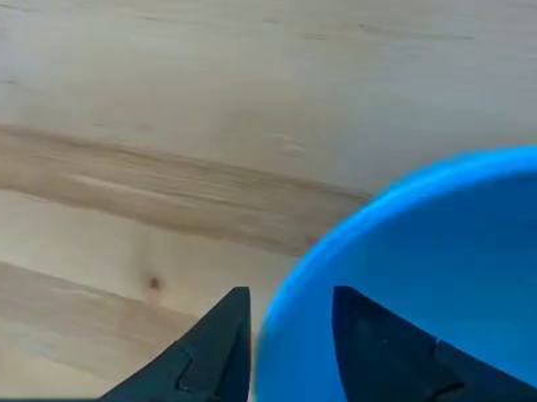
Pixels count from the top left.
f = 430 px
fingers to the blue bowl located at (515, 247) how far 6.0 cm in a straight line.
